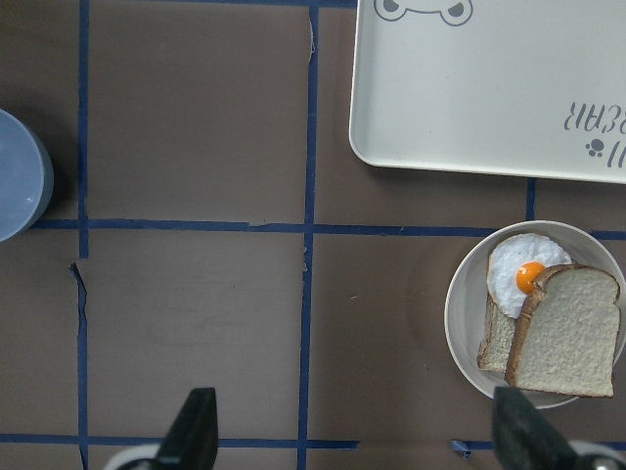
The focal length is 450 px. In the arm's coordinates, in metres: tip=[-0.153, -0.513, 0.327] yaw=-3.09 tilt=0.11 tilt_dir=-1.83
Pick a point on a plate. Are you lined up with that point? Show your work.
Plate: at (464, 313)
Where the gripper would land: (319, 287)
Gap right in the image ≈ 0.154 m
Gap up in the image ≈ -0.030 m
Image right, in the arm's axes = (cos(yaw), sin(yaw)) = (cos(-3.09), sin(-3.09)) = (-0.999, -0.052)
Image up, in the arm's axes = (-sin(yaw), cos(yaw)) = (0.052, -0.999)
Move = gap right × image right + gap up × image up = 0.154 × (-0.999, -0.052) + (-0.030) × (0.052, -0.999) = (-0.155, 0.022) m
Target = tip + move = (-0.153, -0.513) + (-0.155, 0.022) = (-0.308, -0.491) m
Distance to move = √((-0.155)² + 0.022²) = 0.157 m
Lined up (within 0.02 m)? 0.157 ≥ 0.02, so no
